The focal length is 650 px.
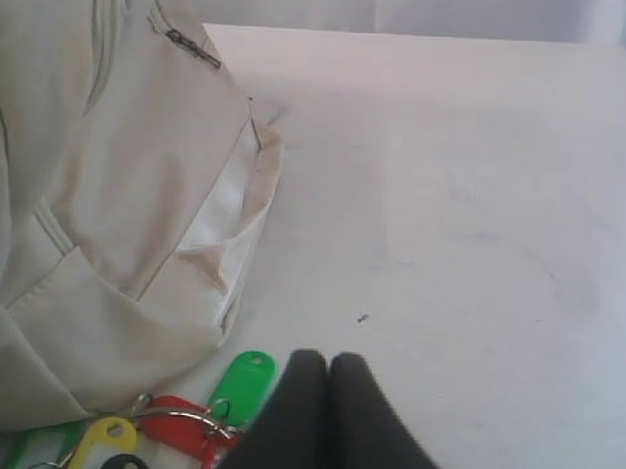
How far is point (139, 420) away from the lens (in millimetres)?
298

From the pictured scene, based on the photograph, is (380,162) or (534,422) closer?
(534,422)

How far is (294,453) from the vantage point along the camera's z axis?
3.24 inches

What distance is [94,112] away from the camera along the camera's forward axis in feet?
1.023

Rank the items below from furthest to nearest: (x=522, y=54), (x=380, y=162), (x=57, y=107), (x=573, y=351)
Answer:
1. (x=522, y=54)
2. (x=380, y=162)
3. (x=573, y=351)
4. (x=57, y=107)

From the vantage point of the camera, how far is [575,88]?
0.590 meters

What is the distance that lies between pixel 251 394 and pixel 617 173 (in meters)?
0.326

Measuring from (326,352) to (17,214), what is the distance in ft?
0.531

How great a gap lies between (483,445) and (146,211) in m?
0.202

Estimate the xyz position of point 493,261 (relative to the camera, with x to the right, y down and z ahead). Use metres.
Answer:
(0.111, 0.017, 0.397)

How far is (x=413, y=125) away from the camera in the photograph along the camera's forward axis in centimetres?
53.2

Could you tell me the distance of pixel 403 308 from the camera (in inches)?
14.34

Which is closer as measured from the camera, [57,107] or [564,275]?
[57,107]

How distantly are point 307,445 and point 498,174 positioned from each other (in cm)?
41.9

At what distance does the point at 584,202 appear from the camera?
0.447 m

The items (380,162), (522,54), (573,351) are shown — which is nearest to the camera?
(573,351)

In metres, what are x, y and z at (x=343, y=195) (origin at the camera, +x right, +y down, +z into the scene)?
(0.021, -0.027, 0.452)

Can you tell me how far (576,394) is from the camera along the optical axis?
0.318 metres

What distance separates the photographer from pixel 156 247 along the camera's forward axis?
0.339m

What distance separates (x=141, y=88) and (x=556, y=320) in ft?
0.861

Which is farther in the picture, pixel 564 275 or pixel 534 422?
pixel 564 275

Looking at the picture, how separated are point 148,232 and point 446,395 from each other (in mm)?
172

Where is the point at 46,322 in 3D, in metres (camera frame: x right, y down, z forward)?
(-0.113, 0.037, 0.282)
